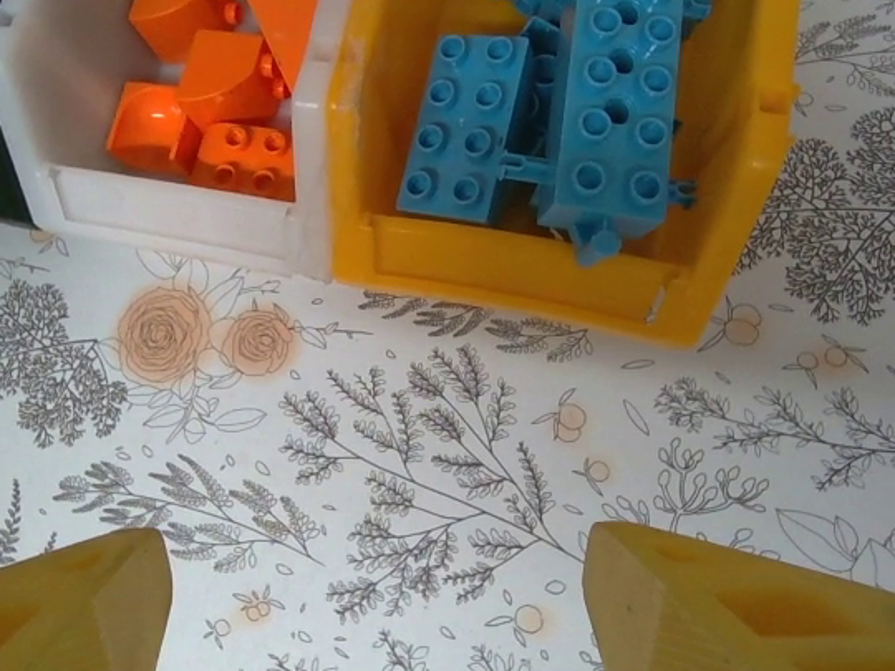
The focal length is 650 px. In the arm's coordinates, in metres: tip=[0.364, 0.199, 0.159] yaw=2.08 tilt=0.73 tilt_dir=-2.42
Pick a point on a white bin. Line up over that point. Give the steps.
White bin: pixel (63, 48)
Spot straight below the gripper: (448, 518)
Gap right in the picture ≈ -0.127 m
Gap up in the picture ≈ 0.165 m
Picture right, in the arm's axes = (cos(yaw), sin(yaw)) = (cos(2.08), sin(2.08)) = (-0.487, 0.873)
Picture up, in the arm's axes = (-sin(yaw), cos(yaw)) = (-0.873, -0.487)
Move = gap right × picture right + gap up × picture up = -0.127 × (-0.487, 0.873) + 0.165 × (-0.873, -0.487) = (-0.082, -0.191) m
Goal = tip + move = (0.364, 0.199) + (-0.082, -0.191) = (0.282, 0.008) m
Length of the move = √((-0.082)² + (-0.191)²) = 0.208 m
Already lined up (within 0.02 m)? 0.208 ≥ 0.02, so no
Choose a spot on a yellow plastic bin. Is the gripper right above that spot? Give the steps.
Yellow plastic bin: pixel (657, 294)
Spot straight below the gripper: (448, 518)
Gap right in the picture ≈ 0.069 m
Gap up in the picture ≈ 0.066 m
Picture right, in the arm's axes = (cos(yaw), sin(yaw)) = (cos(2.08), sin(2.08)) = (-0.487, 0.873)
Picture up, in the arm's axes = (-sin(yaw), cos(yaw)) = (-0.873, -0.487)
Move = gap right × picture right + gap up × picture up = 0.069 × (-0.487, 0.873) + 0.066 × (-0.873, -0.487) = (-0.091, 0.028) m
Goal = tip + move = (0.364, 0.199) + (-0.091, 0.028) = (0.273, 0.227) m
Length of the move = √((-0.091)² + 0.028²) = 0.095 m
Lined up (within 0.02 m)? 0.095 ≥ 0.02, so no
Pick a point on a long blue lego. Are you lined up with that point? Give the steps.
Long blue lego: pixel (476, 98)
Spot straight below the gripper: (448, 518)
Gap right in the picture ≈ 0.019 m
Gap up in the picture ≈ 0.130 m
Picture right, in the arm's axes = (cos(yaw), sin(yaw)) = (cos(2.08), sin(2.08)) = (-0.487, 0.873)
Picture up, in the arm's axes = (-sin(yaw), cos(yaw)) = (-0.873, -0.487)
Move = gap right × picture right + gap up × picture up = 0.019 × (-0.487, 0.873) + 0.130 × (-0.873, -0.487) = (-0.123, -0.047) m
Goal = tip + move = (0.364, 0.199) + (-0.123, -0.047) = (0.241, 0.152) m
Length of the move = √((-0.123)² + (-0.047)²) = 0.132 m
Lined up (within 0.02 m)? 0.132 ≥ 0.02, so no
